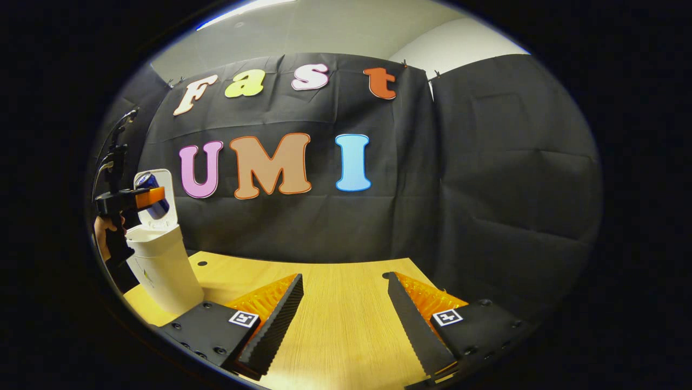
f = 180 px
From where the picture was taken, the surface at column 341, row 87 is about 696 mm away.
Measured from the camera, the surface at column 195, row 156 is 642 mm away.
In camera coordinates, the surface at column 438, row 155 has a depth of 812 mm.
